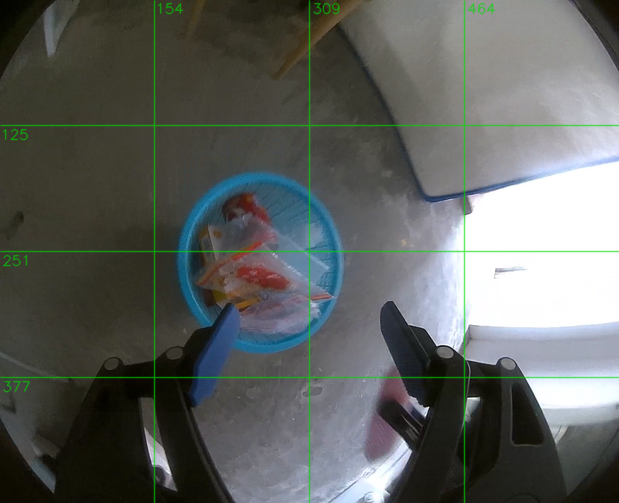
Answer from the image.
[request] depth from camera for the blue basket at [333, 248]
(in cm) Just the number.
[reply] 38.5
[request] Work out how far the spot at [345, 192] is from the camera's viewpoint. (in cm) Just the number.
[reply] 70.5
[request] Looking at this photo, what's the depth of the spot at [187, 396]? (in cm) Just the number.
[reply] 6.3
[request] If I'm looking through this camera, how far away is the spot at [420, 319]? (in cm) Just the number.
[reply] 89.4
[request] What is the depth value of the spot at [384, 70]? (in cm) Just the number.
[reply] 82.7
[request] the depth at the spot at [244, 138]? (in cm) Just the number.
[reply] 53.3
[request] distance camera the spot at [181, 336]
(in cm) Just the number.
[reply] 40.8
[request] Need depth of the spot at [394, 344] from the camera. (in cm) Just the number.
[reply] 10.0
